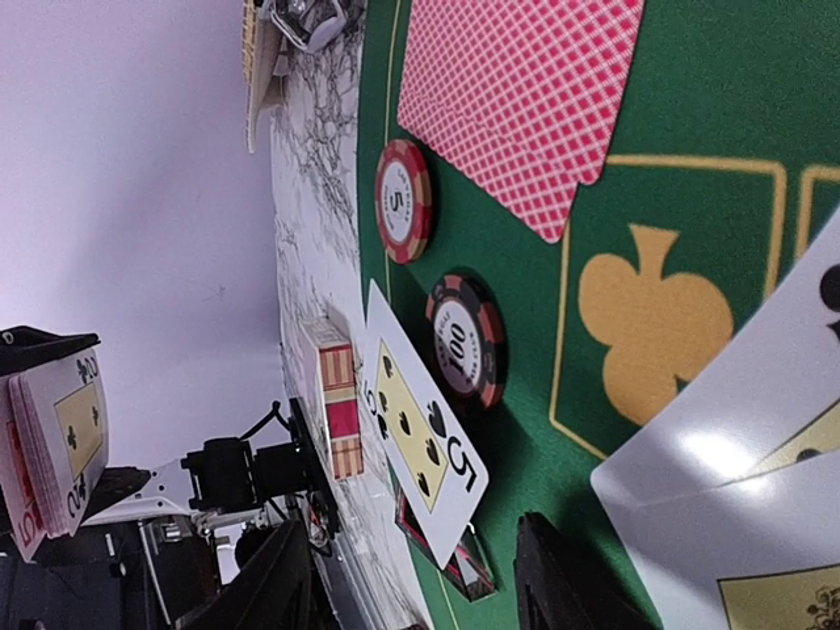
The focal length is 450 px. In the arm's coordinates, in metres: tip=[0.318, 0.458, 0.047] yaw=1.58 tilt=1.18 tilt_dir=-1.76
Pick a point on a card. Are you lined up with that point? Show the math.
Card: pixel (439, 469)
Where the gripper would land if it went straight down: (526, 502)
Offset right in the picture ≈ -0.028 m
Offset up in the picture ≈ -0.004 m
Picture right, in the arm's axes = (cos(yaw), sin(yaw)) = (cos(1.58), sin(1.58)) = (-0.009, 1.000)
Picture up, in the arm's axes = (-sin(yaw), cos(yaw)) = (-1.000, -0.009)
Move = offset right × picture right + offset up × picture up = -0.028 × (-0.009, 1.000) + (-0.004) × (-1.000, -0.009) = (0.004, -0.028) m
Goal = tip + move = (0.318, 0.458) + (0.004, -0.028) = (0.322, 0.430) m
Length of the move = √(0.004² + (-0.028)²) = 0.028 m
Lined up (within 0.02 m)? 0.028 ≥ 0.02, so no
